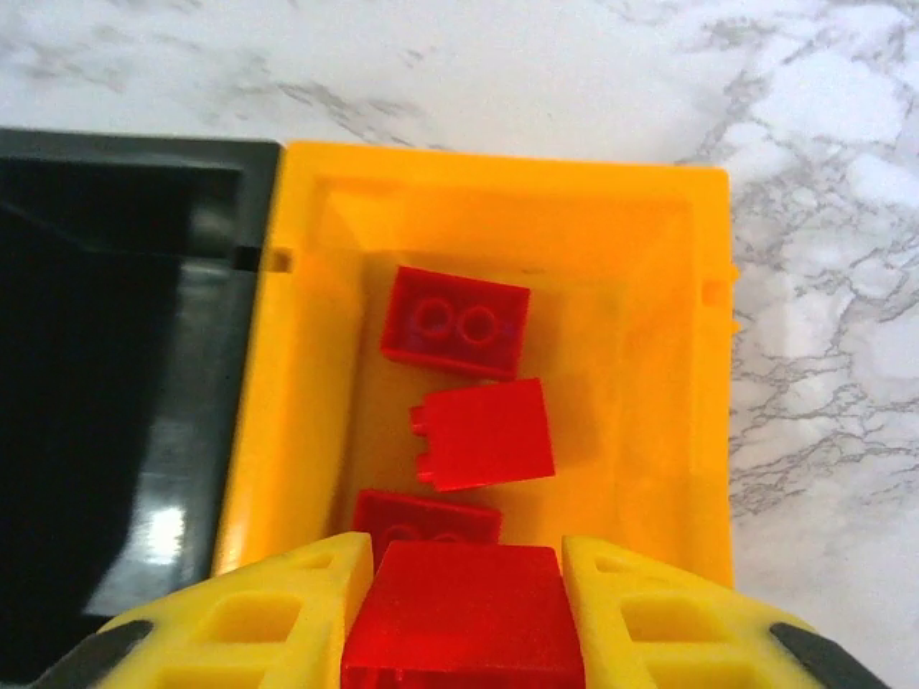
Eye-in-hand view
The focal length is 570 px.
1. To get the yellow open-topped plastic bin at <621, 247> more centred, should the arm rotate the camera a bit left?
No.
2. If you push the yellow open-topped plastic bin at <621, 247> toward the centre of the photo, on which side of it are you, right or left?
Right.
